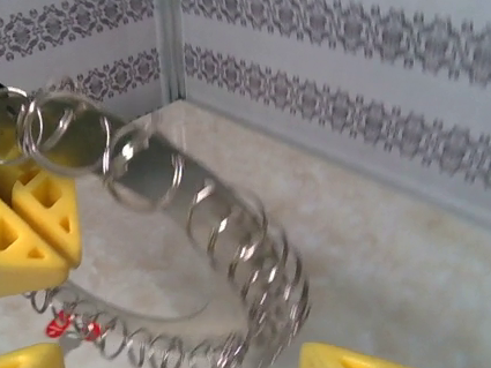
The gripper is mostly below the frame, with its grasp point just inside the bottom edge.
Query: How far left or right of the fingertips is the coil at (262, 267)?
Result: That's 0.9in to the right.
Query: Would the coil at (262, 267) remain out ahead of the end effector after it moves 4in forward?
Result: No.
